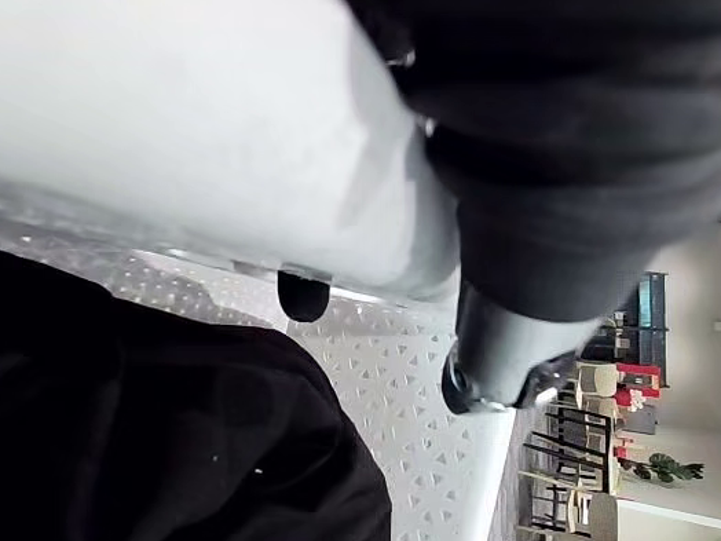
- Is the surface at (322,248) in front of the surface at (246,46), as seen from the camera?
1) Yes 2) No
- 2
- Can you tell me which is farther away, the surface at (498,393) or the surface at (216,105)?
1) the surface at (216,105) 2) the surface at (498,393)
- 2
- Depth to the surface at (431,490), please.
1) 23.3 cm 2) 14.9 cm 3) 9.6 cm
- 1
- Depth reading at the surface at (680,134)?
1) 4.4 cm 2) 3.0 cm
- 2
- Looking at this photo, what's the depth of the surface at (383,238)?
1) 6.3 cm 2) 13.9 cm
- 1
